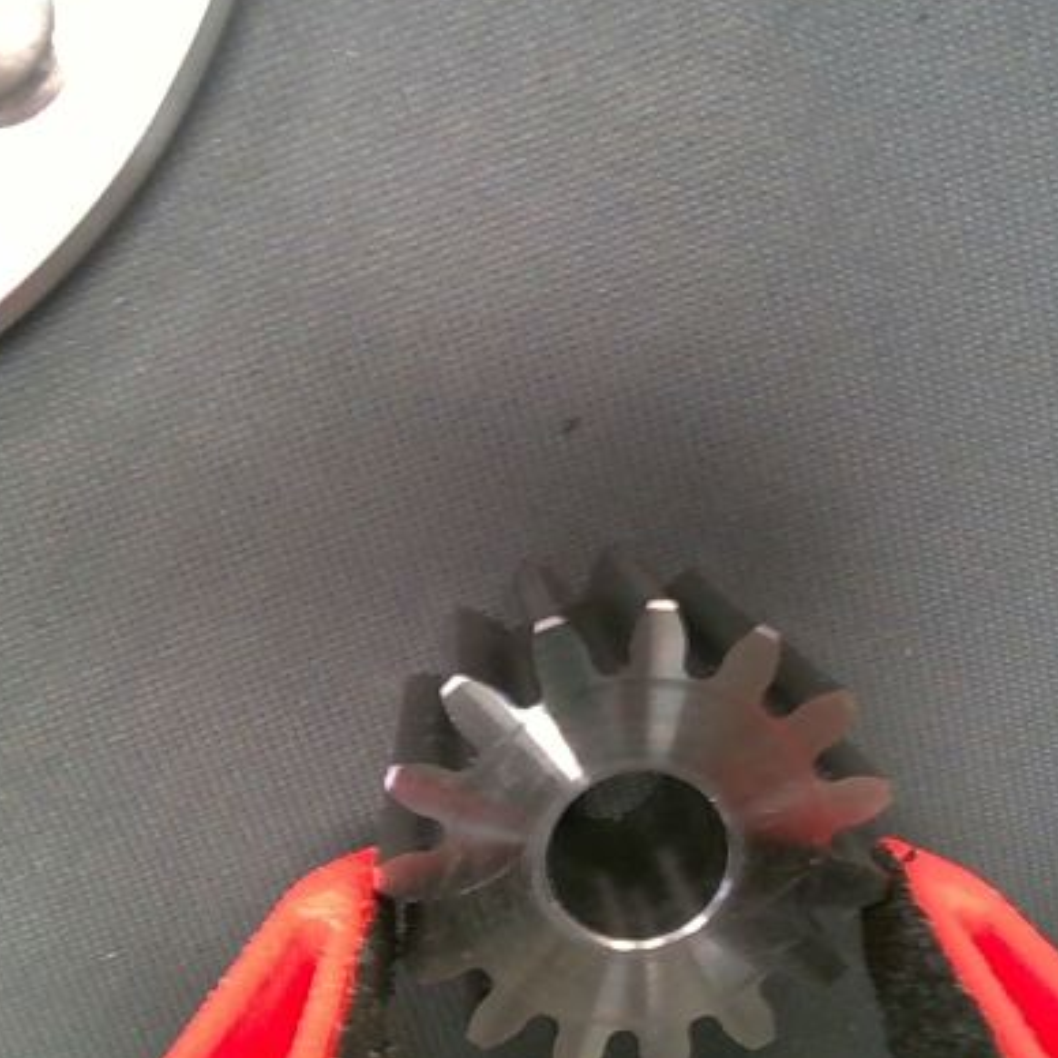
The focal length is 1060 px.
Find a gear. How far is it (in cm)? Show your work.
Location: (639, 822)
Opposite edges: (469, 761), (813, 929)
Size in the image = sqrt((813 - 469)^2 + (929 - 761)^2) = 383 px
True size ≈ 3.2 cm
Depth = focal length * true size / size in the image = 1060 * 3.2 / 383 = 8.9 cm
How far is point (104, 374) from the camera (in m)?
0.10
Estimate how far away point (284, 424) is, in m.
0.10
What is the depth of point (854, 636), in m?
0.11
